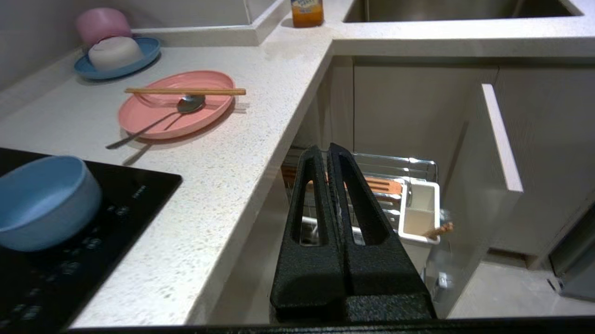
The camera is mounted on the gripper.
The actual distance between pixel (147, 237) and pixel (133, 293) is close to 7 centimetres.
From the lens, pixel (435, 160) is about 87 centimetres away.
From the viewpoint of this photo, pixel (163, 176) is 41 centimetres away.
Pixel (485, 266) sits 113 centimetres from the camera.
Seen from the camera, pixel (133, 293) lies at a depth of 30 centimetres.
Comparing pixel (147, 237) and pixel (509, 259), the smaller distance from the camera belongs to pixel (147, 237).
